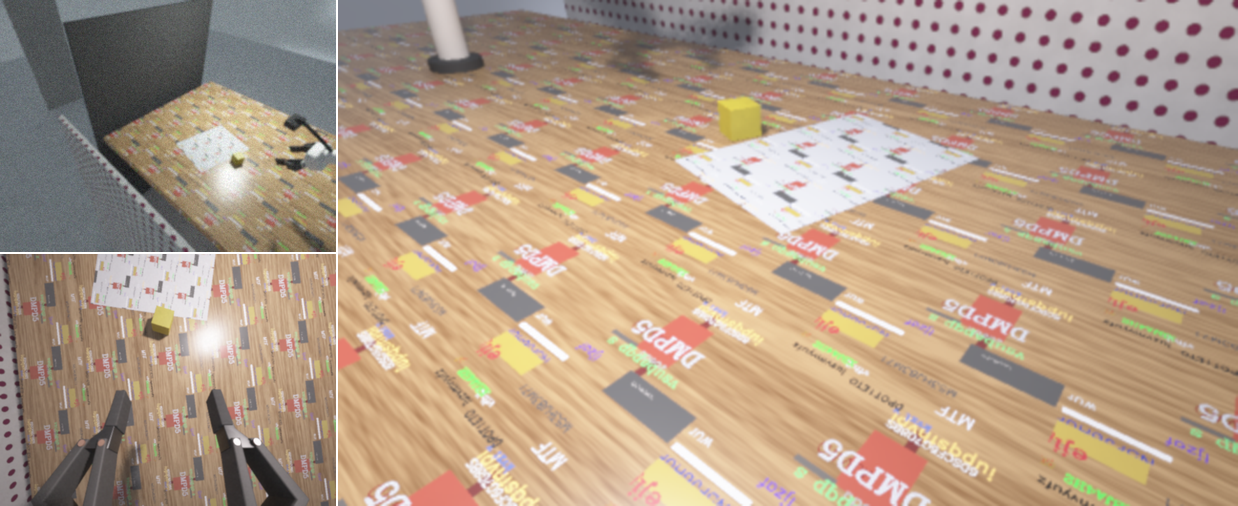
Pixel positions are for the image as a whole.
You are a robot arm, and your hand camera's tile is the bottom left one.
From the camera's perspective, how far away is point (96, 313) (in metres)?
0.308

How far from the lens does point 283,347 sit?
32.1 centimetres

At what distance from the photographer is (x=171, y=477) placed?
308 mm

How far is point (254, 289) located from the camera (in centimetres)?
32.1

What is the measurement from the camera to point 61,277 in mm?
306

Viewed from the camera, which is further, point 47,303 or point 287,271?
point 287,271

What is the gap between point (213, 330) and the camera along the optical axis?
31.6 centimetres

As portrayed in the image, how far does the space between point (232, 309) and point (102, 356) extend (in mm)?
354

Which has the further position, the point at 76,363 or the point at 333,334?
the point at 333,334

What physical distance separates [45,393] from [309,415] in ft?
2.221

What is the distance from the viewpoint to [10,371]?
15.99 inches

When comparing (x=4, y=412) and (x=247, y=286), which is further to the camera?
(x=4, y=412)

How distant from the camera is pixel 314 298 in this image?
1.068ft

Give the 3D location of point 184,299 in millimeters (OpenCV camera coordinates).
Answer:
(41, -206, 315)

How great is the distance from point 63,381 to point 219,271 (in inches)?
19.03

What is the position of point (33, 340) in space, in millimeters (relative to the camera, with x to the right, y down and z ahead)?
(-331, -98, 302)

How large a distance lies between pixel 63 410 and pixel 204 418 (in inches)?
13.81
